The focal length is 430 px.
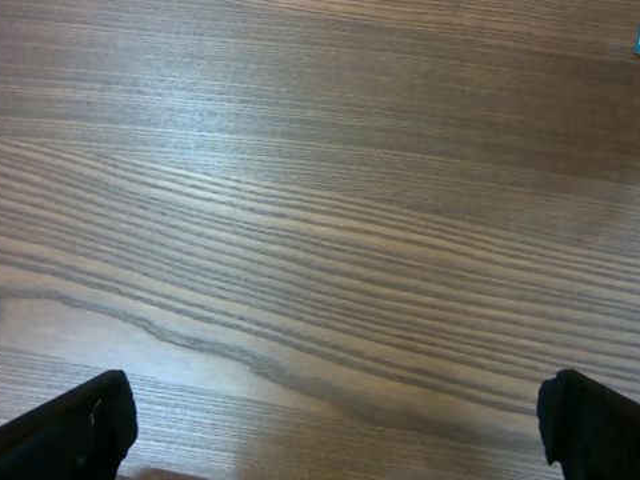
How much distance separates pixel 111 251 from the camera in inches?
12.50

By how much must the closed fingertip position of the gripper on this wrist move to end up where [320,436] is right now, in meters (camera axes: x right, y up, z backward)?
(-0.004, -0.103, -0.205)

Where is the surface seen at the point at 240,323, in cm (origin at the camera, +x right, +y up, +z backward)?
(-5.5, -5.8, -30.6)

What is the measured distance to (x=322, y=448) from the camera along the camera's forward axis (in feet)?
0.986

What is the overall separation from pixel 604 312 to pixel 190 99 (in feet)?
1.041

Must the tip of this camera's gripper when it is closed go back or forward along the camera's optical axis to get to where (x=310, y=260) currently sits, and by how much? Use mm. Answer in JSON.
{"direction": "forward", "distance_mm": 204}

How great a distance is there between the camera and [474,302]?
28.5 cm

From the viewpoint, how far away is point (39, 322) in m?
0.325

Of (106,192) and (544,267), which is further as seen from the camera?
(106,192)

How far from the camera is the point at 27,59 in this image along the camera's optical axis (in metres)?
0.324

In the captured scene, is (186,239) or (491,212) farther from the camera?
(186,239)

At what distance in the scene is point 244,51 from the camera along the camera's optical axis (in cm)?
30.3

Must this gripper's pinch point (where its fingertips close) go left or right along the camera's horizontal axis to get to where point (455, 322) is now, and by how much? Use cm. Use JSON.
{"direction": "right", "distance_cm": 8.7}

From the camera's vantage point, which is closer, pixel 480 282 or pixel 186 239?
pixel 480 282

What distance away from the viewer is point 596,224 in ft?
0.899

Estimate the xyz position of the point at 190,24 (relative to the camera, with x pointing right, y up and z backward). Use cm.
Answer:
(-9.1, 15.1, -30.8)

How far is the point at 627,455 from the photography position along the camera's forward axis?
70mm

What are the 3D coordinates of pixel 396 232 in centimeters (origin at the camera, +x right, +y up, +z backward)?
(5.2, 0.5, -29.1)

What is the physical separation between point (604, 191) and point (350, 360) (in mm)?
204

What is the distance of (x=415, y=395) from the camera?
11.47 inches

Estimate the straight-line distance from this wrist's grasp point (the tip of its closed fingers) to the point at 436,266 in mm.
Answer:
207

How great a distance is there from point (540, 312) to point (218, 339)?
221mm

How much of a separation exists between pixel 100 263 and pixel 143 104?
0.385ft

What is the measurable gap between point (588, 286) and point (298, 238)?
7.74 inches

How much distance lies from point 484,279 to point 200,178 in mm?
207
